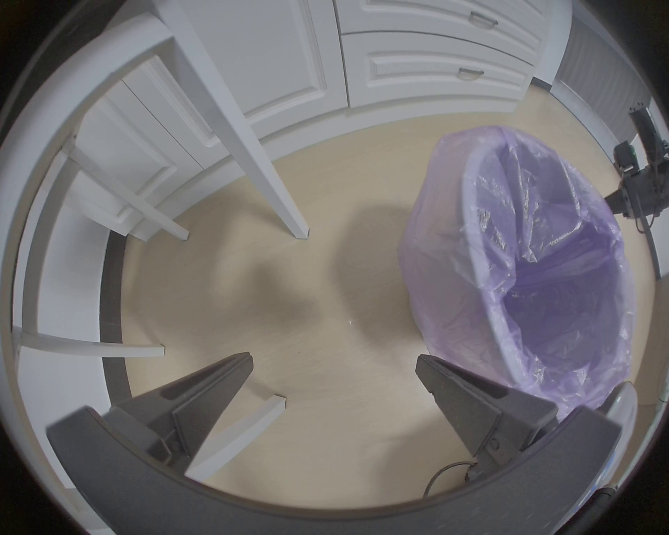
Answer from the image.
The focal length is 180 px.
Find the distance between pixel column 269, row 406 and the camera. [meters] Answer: 0.24 m
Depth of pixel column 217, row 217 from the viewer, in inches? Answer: 17 in
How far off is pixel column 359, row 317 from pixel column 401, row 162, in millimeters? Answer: 374 mm
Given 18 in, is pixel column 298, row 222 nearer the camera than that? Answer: yep
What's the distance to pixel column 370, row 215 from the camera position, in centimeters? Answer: 36 cm
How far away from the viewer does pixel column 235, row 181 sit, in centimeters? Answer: 46 cm
